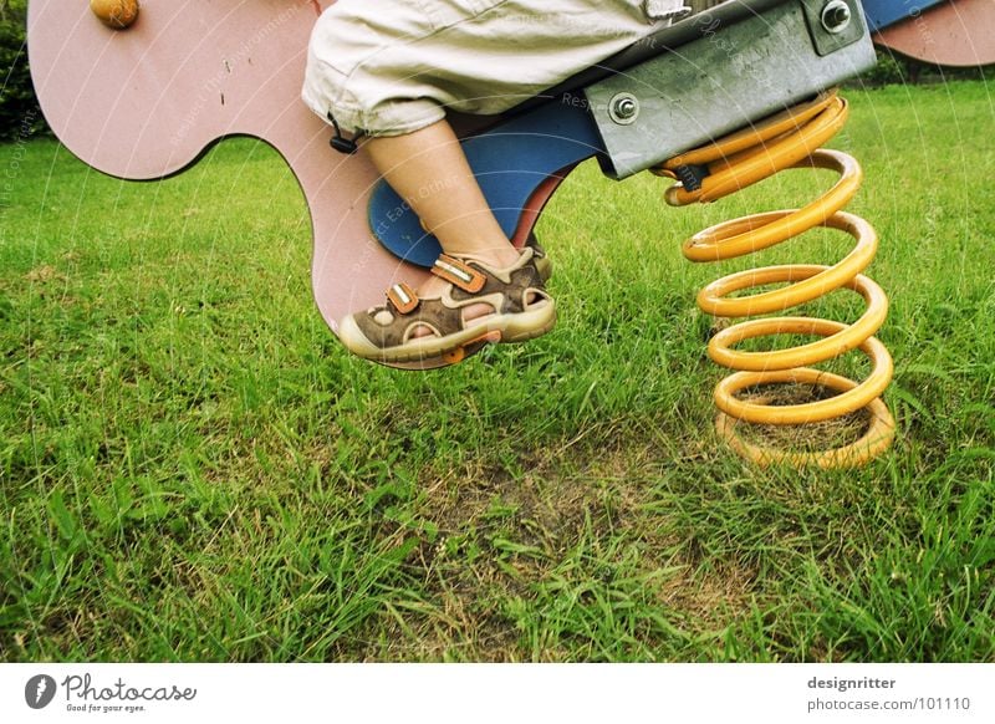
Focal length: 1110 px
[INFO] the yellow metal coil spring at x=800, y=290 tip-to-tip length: 319 mm
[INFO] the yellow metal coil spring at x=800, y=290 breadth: 161 mm
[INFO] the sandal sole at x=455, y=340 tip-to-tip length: 181 mm
